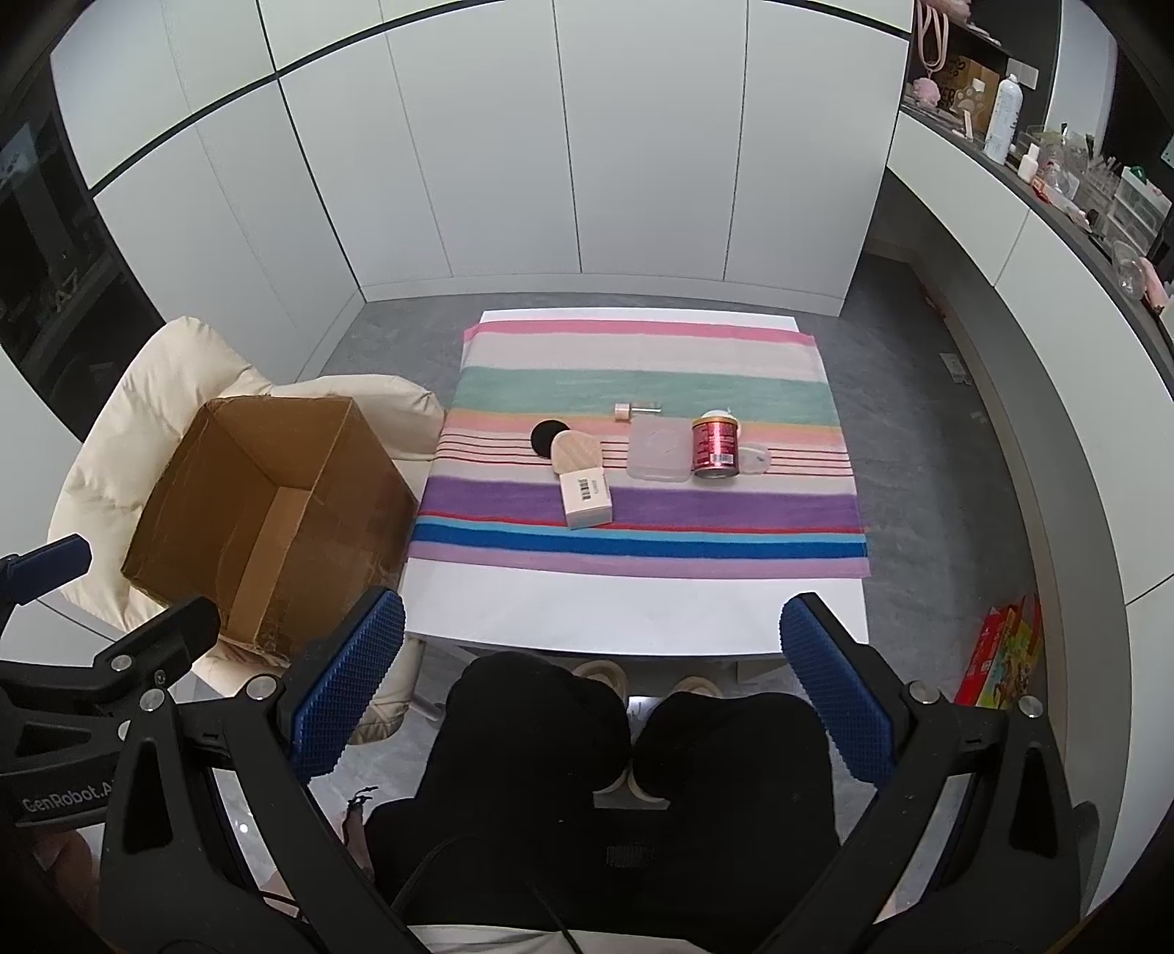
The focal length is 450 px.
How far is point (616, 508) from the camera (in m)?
0.533
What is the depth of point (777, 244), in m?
1.188
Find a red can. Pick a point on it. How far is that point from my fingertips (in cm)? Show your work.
Where the fingertips would meet: pixel (592, 590), depth ≈ 12.9 cm
Red can: pixel (715, 432), depth ≈ 51.2 cm
Ahead = object depth - fingertip depth = 51.2 - 12.9 = 38.3 cm
Right of the fingertips ≈ 14.6 cm
Down from the fingertips ≈ -7.5 cm
Total distance = sqrt(ahead^2 + right^2 + down^2) = sqrt(38.3^2 + 14.6^2 + (-7.5)^2) = 41.7 cm
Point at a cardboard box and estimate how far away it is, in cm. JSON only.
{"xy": [279, 508], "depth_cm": 60.5}
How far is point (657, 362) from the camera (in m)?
0.654
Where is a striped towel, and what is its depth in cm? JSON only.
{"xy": [491, 508], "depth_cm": 54.3}
